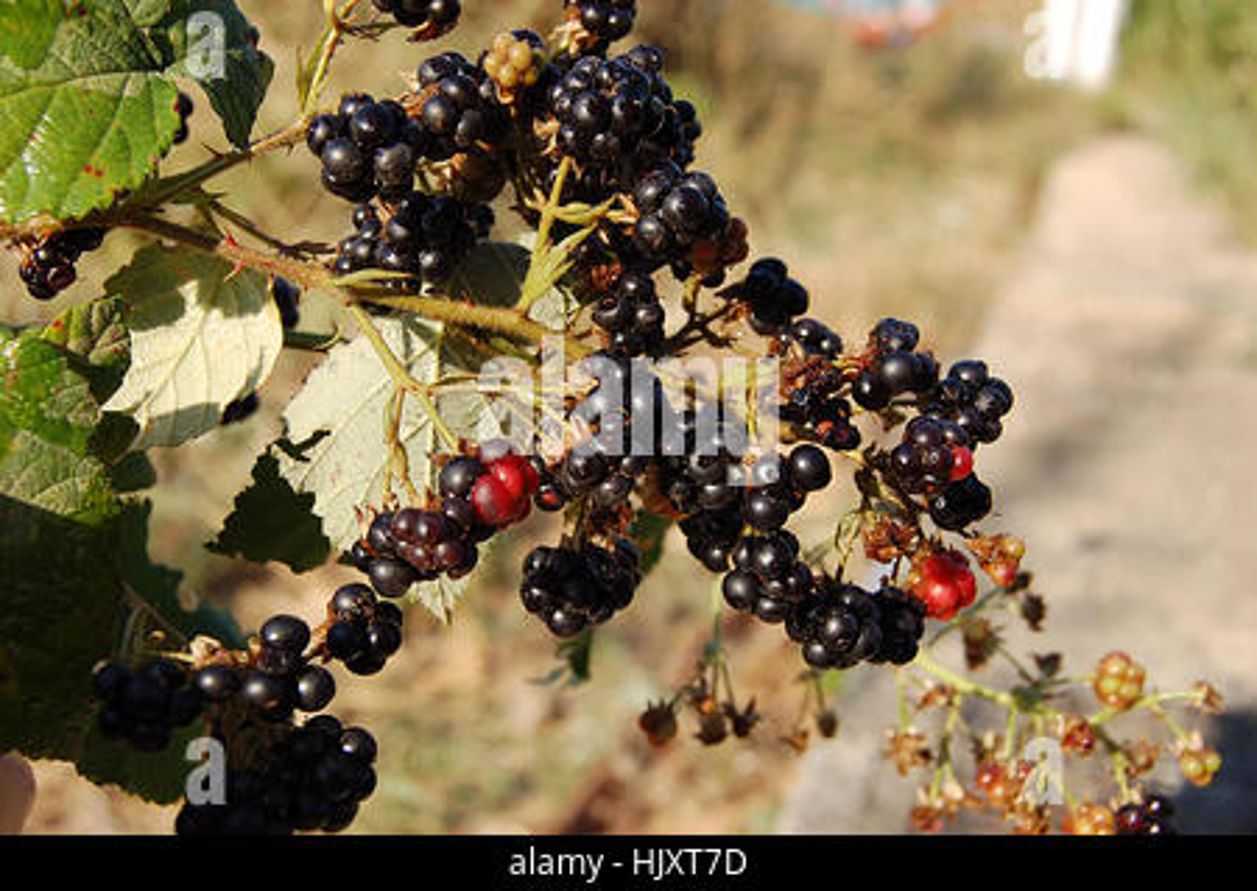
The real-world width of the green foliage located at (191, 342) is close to 0.03 metres.
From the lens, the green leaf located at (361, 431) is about 0.28 metres away.
